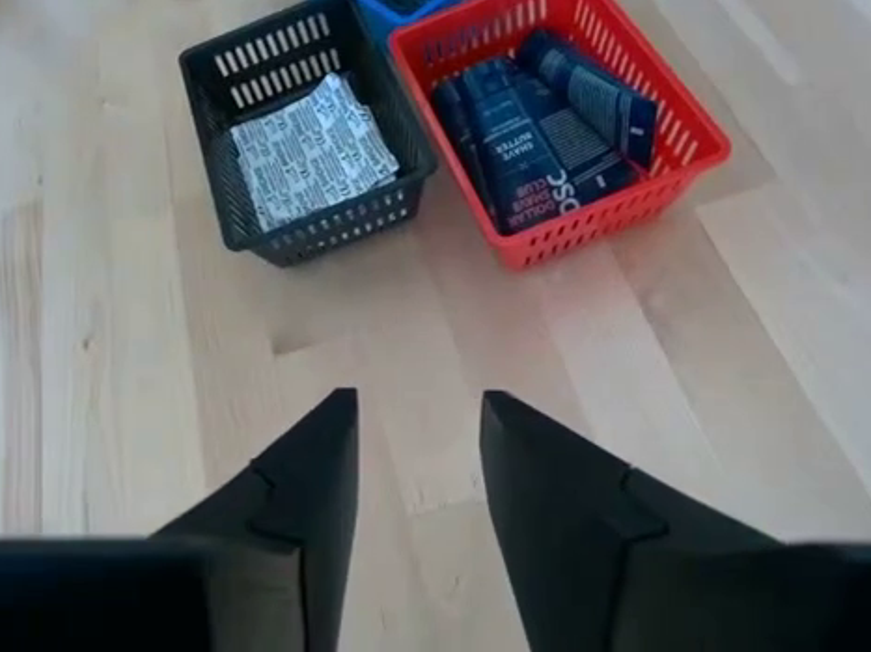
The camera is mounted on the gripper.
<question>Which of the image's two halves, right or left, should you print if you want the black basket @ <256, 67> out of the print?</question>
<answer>Right</answer>
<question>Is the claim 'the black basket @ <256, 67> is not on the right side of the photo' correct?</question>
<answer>Yes</answer>
